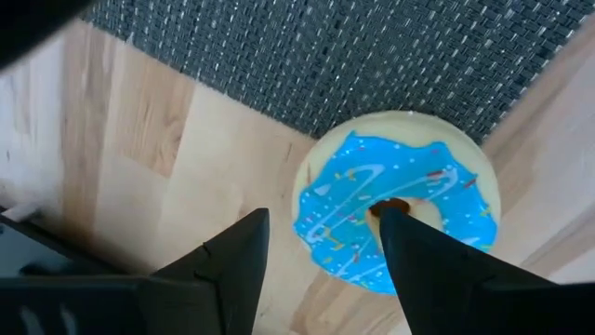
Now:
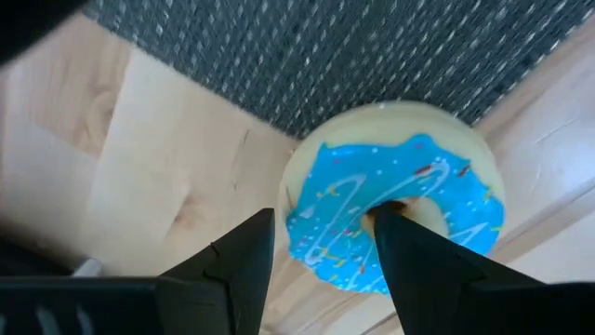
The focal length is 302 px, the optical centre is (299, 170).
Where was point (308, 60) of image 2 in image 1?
[338, 77]
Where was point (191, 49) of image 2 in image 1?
[242, 79]
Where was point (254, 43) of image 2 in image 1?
[291, 67]
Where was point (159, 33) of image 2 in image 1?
[216, 68]
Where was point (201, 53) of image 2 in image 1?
[249, 81]
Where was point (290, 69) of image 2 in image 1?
[323, 86]
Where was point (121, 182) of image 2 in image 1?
[186, 199]
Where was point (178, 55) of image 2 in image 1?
[231, 85]
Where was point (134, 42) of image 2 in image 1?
[197, 78]
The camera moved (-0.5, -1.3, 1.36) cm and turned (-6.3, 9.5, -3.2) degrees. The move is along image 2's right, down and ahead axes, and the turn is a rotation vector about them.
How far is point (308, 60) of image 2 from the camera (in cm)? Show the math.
In image 1: (338, 77)
Lens distortion: small
Corrected for the turn = (338, 77) rotated by (6.3, -9.5, 3.2) degrees = (294, 41)
Parallax in y = 41 - 60 = -19 px
Pixels from centre = 41 - 170 = -129 px
Depth = (focal length · move down - pixels from centre · move ahead) / parallax = (302 · (-1.3) - (-129) · 1.36) / (-19) = (-392.6 - (-175.44)) / (-19) = -217.16 / (-19) = 11.4 cm
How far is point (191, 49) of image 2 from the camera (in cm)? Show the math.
In image 1: (242, 79)
Lens distortion: small
Corrected for the turn = (242, 79) rotated by (6.3, -9.5, 3.2) degrees = (191, 31)
Parallax in y = 31 - 49 = -18 px
Pixels from centre = 31 - 170 = -139 px
Depth = (focal length · move down - pixels from centre · move ahead) / parallax = (302 · (-1.3) - (-139) · 1.36) / (-18) = (-392.6 - (-189.04)) / (-18) = -203.56 / (-18) = 11.3 cm
